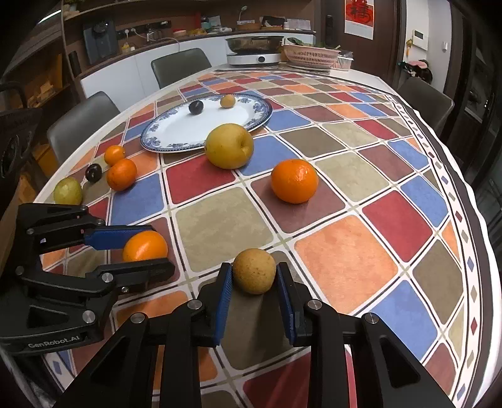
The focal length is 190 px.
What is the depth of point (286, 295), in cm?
8.7
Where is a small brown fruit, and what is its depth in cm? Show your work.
Pixel: (254, 275)
Edges: (233, 271), (275, 271)
Size in the image = 275 - 233 = 42 px
Real size ≈ 2.6 cm
Depth = focal length × real size / size in the image = 190 × 2.6 / 42 = 11.8 cm
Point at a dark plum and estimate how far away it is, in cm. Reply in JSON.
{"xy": [196, 107], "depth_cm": 29.5}
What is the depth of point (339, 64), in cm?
63.9
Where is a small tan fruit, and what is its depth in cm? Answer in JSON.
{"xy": [227, 101], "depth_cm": 29.3}
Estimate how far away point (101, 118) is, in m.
0.597
